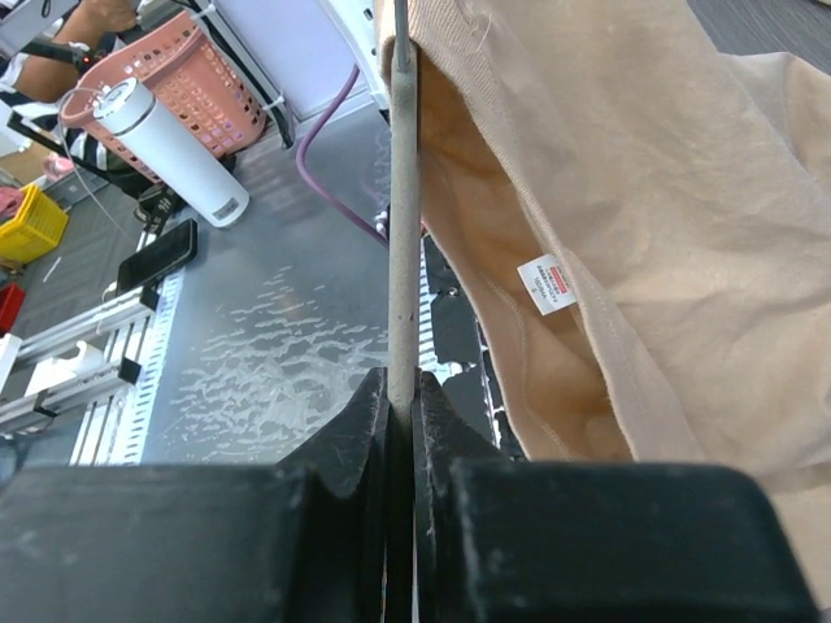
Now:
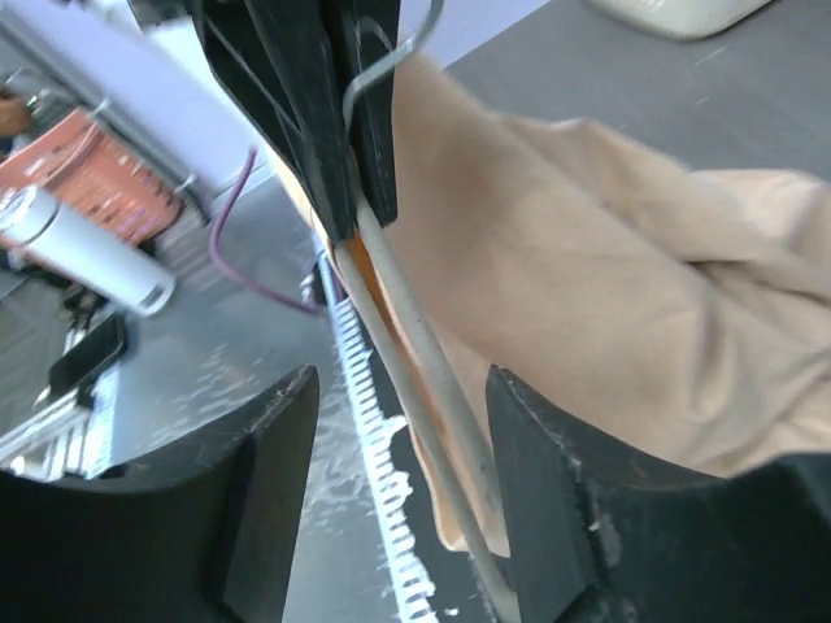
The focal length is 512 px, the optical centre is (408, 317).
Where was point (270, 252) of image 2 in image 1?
[348, 183]
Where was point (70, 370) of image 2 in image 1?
[140, 267]
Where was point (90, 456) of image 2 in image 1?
[147, 351]
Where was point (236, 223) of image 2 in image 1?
[317, 151]
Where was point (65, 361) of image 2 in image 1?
[136, 258]
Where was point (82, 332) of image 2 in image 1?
[154, 235]
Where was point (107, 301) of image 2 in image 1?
[183, 207]
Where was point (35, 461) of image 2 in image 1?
[97, 346]
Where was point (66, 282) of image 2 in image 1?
[148, 183]
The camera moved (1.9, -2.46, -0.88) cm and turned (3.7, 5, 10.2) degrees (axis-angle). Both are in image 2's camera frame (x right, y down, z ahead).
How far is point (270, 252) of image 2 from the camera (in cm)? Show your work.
Same point in image 1: (348, 183)
Lens distortion: small
With the camera's turn undone = (348, 183) rotated by (-3.7, -5, -10.2) degrees = (283, 232)
Shift in y = 232 − 252 = -20 px
Pixels from centre = 232 − 317 = -85 px
Depth = (focal length × move down − pixels from centre × move ahead) / shift = (512 × (-2.46) − (-85) × (-0.88)) / (-20) = (-1259.52 − 74.8) / (-20) = -1334.32 / (-20) = 66.7 cm
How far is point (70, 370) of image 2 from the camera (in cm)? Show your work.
Same point in image 1: (140, 267)
Lens distortion: small
With the camera's turn undone = (140, 267) rotated by (-3.7, -5, -10.2) degrees = (79, 353)
Shift in y = 353 − 370 = -17 px
Pixels from centre = 353 − 317 = 36 px
Depth = (focal length × move down − pixels from centre × move ahead) / shift = (512 × (-2.46) − 36 × (-0.88)) / (-17) = (-1259.52 − (-31.68)) / (-17) = -1227.84 / (-17) = 72.2 cm
